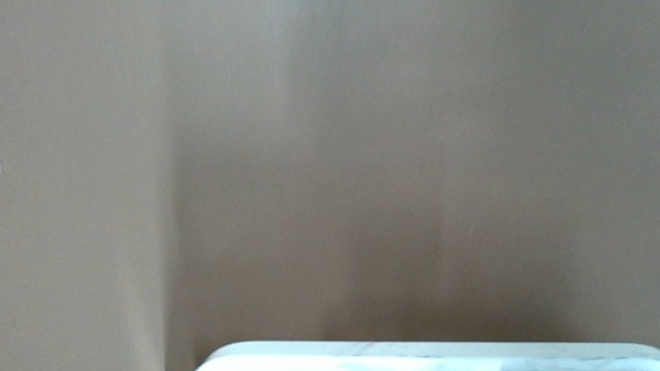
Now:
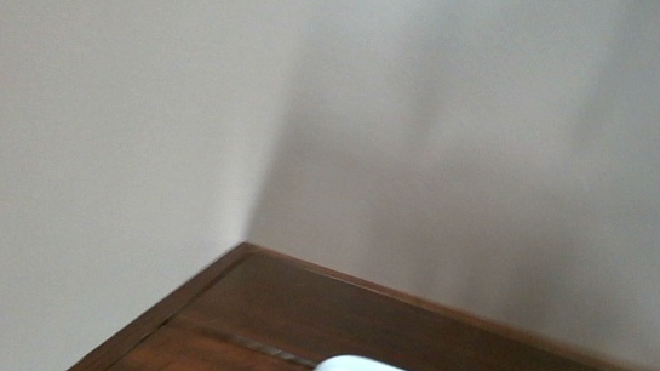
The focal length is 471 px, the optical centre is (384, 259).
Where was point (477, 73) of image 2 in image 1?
[333, 163]
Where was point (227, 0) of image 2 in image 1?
[76, 165]
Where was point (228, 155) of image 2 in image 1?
[124, 306]
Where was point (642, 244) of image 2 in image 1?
[545, 272]
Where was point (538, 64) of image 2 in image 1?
[386, 140]
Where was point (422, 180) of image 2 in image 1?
[317, 275]
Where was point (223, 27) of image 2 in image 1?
[80, 190]
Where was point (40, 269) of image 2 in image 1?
out of view
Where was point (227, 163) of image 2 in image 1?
[125, 313]
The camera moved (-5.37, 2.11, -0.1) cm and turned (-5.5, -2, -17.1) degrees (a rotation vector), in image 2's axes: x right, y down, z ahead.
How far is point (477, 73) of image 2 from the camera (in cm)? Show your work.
Same point in image 1: (333, 163)
Lens distortion: small
Without the rotation = (333, 163) rotated by (5.5, 2, 17.1) degrees = (386, 107)
Shift in x = 386 - 477 = -91 px
Pixels from centre = 386 - 384 = 2 px
Depth = (focal length * move right - pixels from centre * move ahead) / shift = (471 * (-5.37) - 2 * (-0.1)) / (-91) = (-2529.27 - (-0.2)) / (-91) = -2529.07 / (-91) = 27.8 cm
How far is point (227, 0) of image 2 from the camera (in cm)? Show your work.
Same point in image 1: (76, 165)
Lens distortion: small
Without the rotation = (76, 165) rotated by (5.5, 2, 17.1) degrees = (137, 34)
Shift in x = 137 - 227 = -90 px
Pixels from centre = 137 - 384 = -247 px
Depth = (focal length * move right - pixels from centre * move ahead) / shift = (471 * (-5.37) - (-247) * (-0.1)) / (-90) = (-2529.27 - 24.7) / (-90) = -2553.97 / (-90) = 28.4 cm
